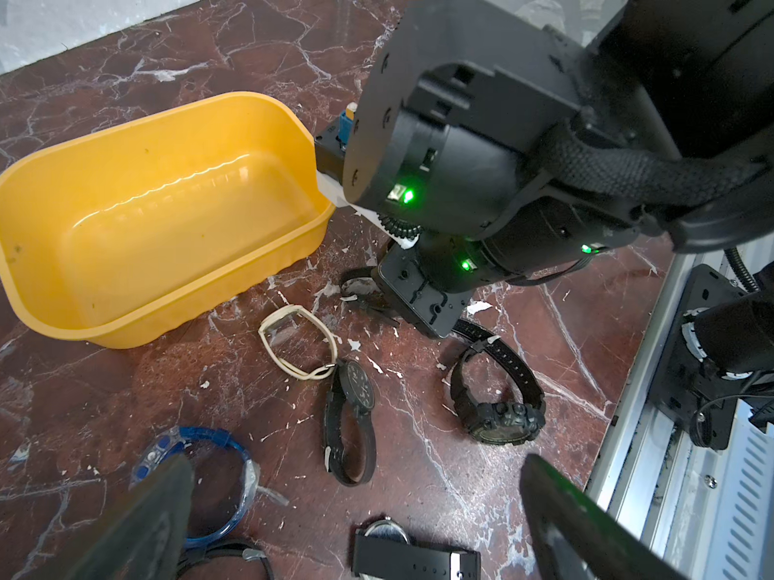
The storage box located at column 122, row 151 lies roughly 32.5 cm from the fingertips.
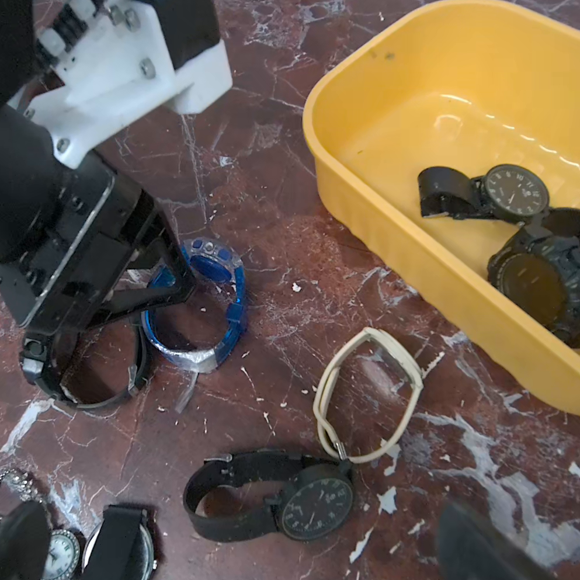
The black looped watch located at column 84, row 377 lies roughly 19.8 cm from the fingertips.
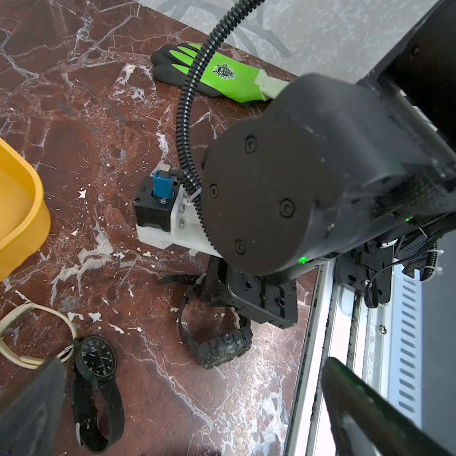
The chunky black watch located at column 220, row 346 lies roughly 14.3 cm from the fingertips.
